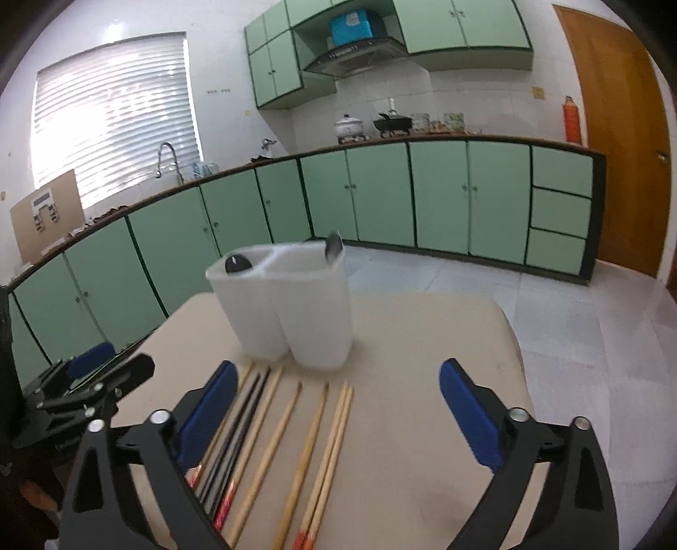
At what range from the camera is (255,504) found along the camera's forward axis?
5.69 inches

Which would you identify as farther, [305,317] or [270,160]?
[270,160]

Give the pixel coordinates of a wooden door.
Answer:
(617,126)

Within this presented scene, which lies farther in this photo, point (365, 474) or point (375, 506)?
point (365, 474)

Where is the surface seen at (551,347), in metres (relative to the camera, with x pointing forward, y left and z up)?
(0.764, -0.856, -0.236)

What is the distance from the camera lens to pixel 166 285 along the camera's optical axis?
1280 mm

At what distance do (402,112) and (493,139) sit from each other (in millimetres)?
950

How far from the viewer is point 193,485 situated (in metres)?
0.153

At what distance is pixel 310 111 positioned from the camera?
84.12 inches

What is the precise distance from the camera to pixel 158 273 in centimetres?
122.6

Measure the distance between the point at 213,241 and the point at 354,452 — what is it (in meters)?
1.540

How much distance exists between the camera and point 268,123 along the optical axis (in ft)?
6.885

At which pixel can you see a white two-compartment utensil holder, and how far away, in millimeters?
(288, 308), 235 millimeters

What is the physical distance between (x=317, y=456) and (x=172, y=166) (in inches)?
83.68

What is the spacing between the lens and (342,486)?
15.6 centimetres

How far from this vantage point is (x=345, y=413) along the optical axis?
0.716ft

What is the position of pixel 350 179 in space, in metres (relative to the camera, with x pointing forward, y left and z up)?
(1.693, -0.086, 0.756)

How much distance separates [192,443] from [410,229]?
1689 millimetres

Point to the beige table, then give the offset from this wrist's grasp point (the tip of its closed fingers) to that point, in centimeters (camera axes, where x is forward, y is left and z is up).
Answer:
(414,422), offset (6.8, -6.5, -7.9)

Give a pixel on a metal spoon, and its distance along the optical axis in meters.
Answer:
(333, 247), 0.247 meters

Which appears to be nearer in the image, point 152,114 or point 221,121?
point 152,114
